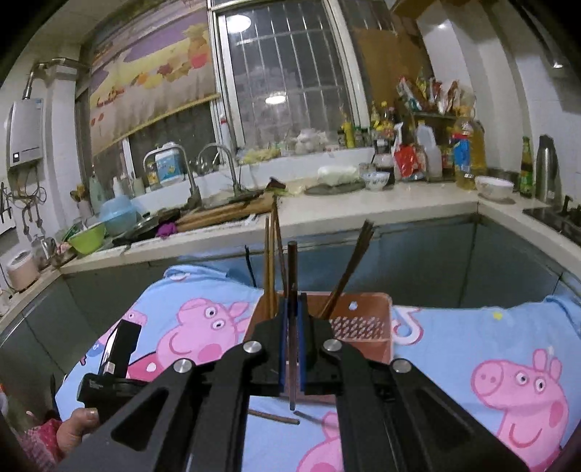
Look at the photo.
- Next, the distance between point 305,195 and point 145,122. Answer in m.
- 1.063 m
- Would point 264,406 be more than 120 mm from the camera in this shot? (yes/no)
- yes
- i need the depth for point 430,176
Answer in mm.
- 789 mm
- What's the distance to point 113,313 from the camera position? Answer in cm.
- 73.3 cm
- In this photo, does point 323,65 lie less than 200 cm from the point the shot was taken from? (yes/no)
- yes
